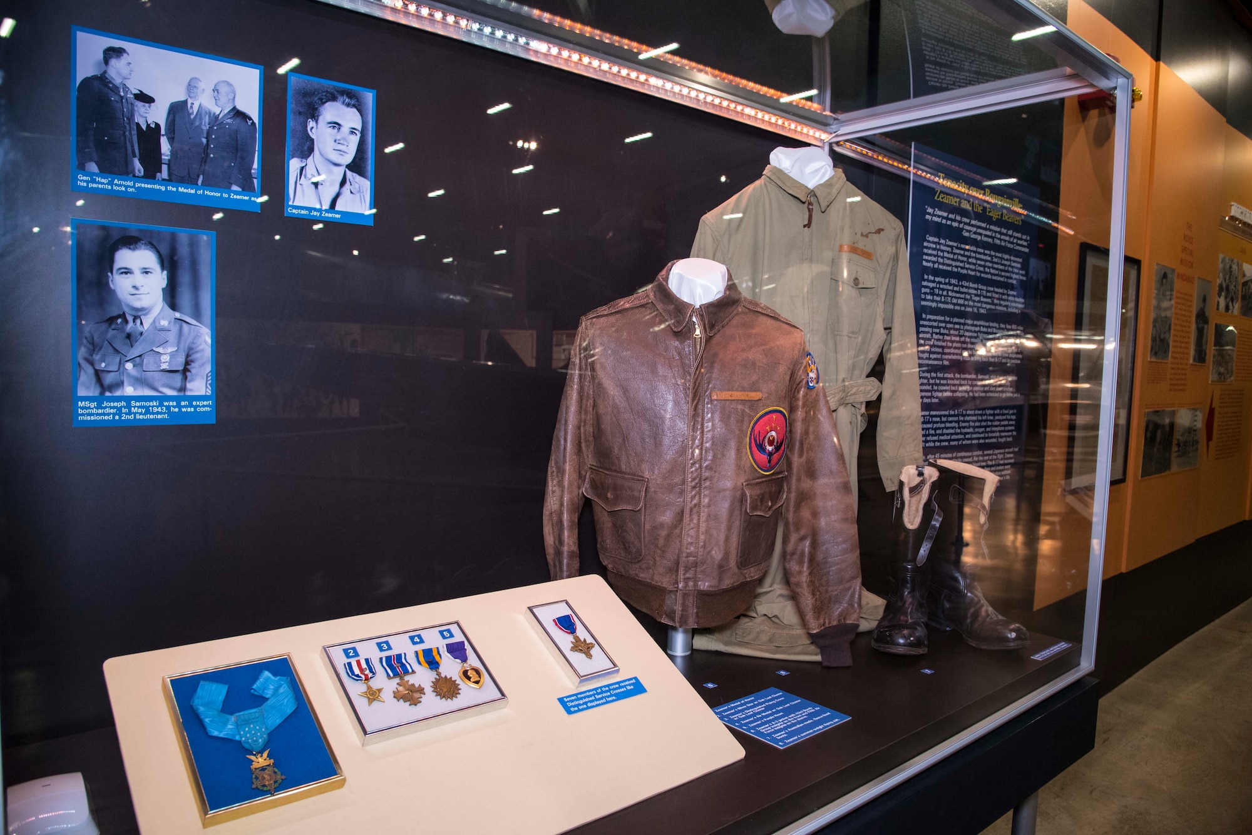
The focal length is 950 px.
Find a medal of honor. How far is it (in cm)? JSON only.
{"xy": [249, 723], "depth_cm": 131.6}
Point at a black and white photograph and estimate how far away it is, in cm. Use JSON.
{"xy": [141, 324], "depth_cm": 175.5}
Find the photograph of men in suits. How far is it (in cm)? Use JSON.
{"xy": [107, 117], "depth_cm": 171.7}
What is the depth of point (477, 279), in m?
2.23
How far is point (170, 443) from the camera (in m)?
1.82
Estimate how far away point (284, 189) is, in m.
1.92
